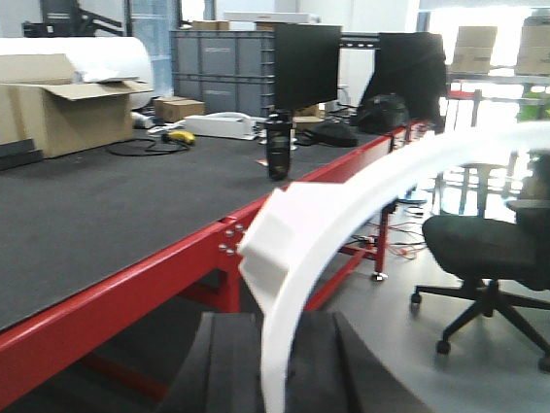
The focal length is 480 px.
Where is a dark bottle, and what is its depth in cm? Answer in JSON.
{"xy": [278, 146], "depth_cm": 140.3}
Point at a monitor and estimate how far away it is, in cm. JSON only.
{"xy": [307, 63], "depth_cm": 185.9}
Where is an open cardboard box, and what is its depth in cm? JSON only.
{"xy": [57, 112], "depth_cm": 162.0}
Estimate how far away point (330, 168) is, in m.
1.599
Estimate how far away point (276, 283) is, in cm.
10.3
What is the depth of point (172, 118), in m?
2.357
